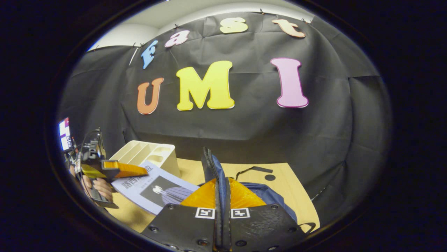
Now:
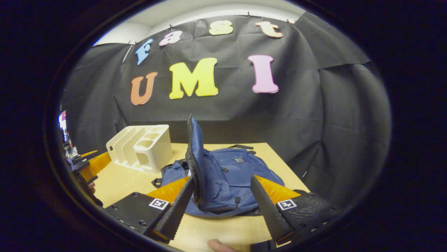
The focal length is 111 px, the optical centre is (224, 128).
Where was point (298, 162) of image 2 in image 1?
[316, 182]
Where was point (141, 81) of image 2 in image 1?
[147, 87]
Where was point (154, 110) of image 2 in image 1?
[161, 122]
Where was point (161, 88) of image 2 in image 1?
[168, 97]
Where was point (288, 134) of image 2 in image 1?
[313, 155]
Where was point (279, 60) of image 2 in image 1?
[306, 64]
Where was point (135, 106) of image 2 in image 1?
[142, 116]
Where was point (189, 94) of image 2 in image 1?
[200, 106]
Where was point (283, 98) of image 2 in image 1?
[311, 112]
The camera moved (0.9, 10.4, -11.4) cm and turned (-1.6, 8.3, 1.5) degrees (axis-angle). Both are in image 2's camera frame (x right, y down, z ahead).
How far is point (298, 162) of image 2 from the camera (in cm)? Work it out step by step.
Same point in image 1: (316, 182)
Lens distortion: too large to triangulate
Depth ≈ 65.8 cm
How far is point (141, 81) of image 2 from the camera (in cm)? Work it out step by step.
Same point in image 1: (147, 87)
Lens distortion: too large to triangulate
Depth ≈ 69.3 cm
